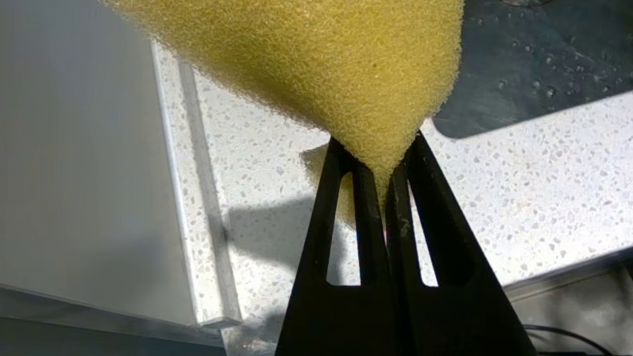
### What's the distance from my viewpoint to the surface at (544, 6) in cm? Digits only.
65.0

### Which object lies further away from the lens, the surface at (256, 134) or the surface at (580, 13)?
surface at (580, 13)

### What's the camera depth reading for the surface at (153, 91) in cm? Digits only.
31.5

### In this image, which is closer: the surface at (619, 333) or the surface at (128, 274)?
surface at (128, 274)

